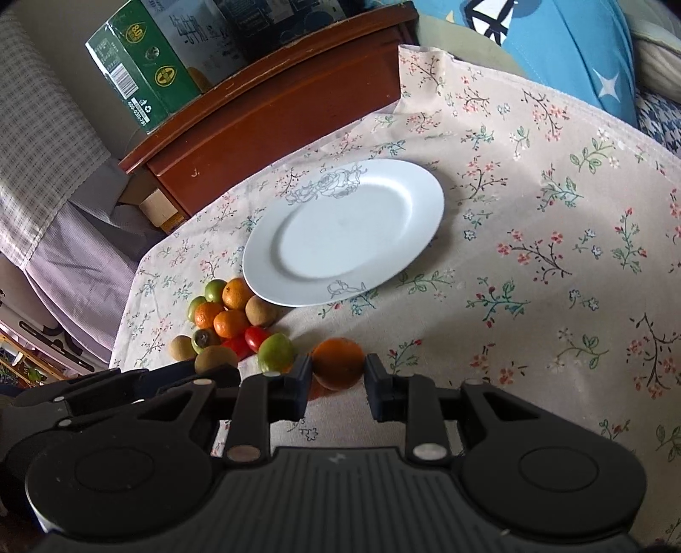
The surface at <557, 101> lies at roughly 169mm from the camera.
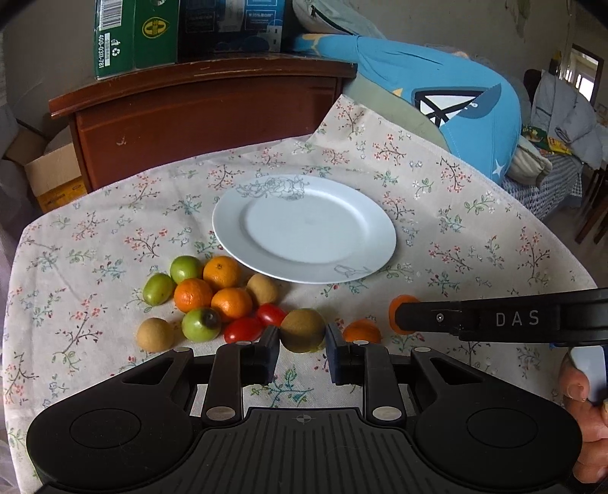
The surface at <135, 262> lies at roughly 263mm from the camera.
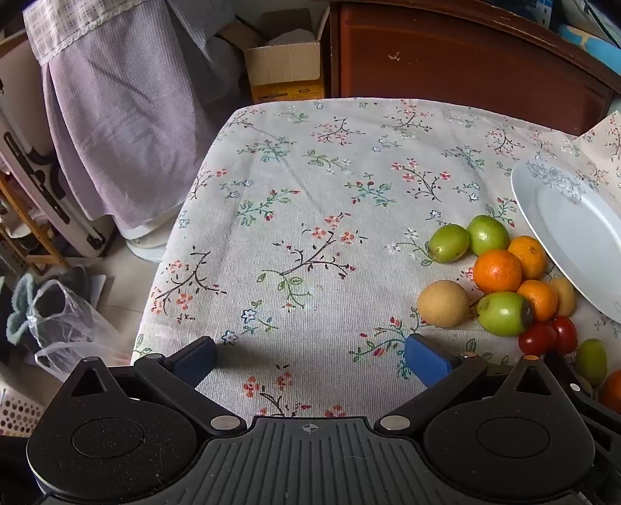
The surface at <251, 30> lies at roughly 501mm from the camera.
